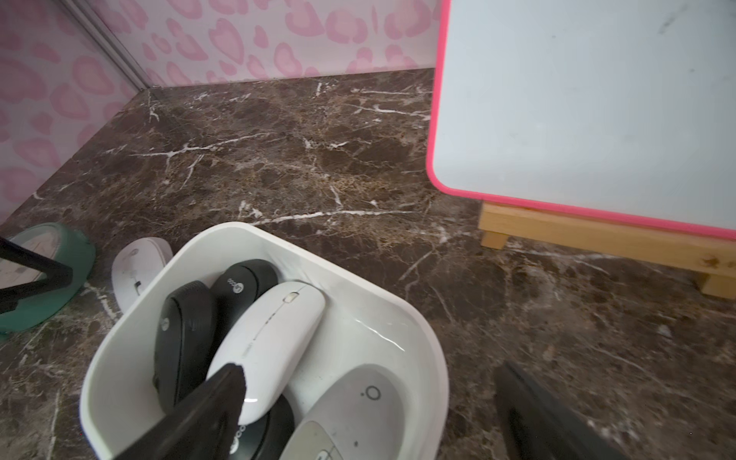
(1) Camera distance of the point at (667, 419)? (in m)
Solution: About 0.169 meters.
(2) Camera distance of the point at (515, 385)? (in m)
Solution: About 0.079 meters.
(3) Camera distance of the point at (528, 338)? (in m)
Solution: About 0.207 meters.
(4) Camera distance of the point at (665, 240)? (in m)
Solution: About 0.167 meters.
